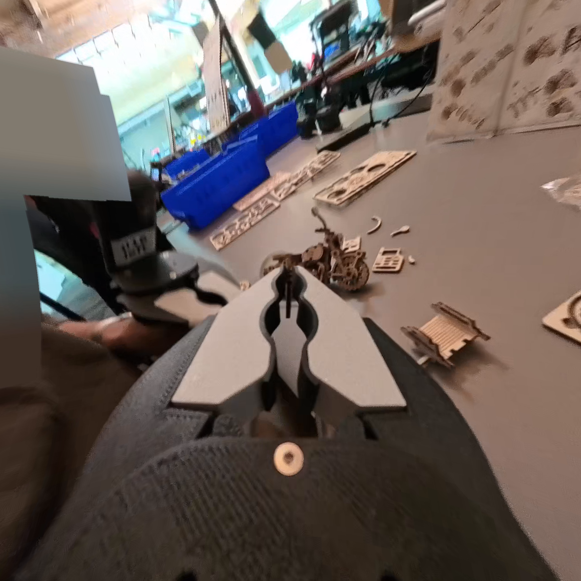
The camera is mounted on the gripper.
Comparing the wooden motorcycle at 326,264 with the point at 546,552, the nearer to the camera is the point at 546,552.
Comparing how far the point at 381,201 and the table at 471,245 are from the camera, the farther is the point at 381,201.
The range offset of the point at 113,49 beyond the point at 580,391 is 168.1 in.
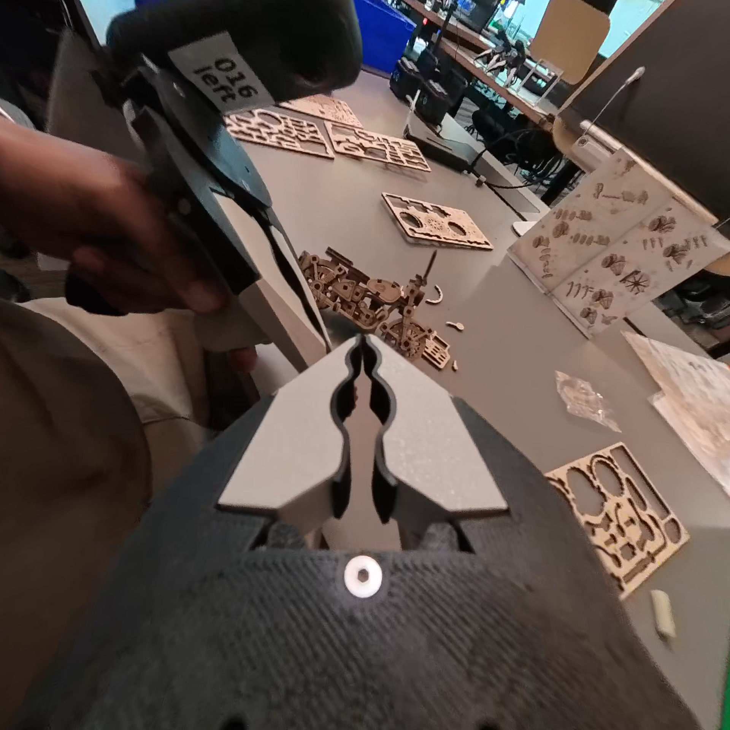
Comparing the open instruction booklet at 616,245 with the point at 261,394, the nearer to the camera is the point at 261,394.
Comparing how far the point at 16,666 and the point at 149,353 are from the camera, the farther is the point at 149,353.
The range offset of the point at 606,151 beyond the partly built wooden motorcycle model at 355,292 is 6.2 in.
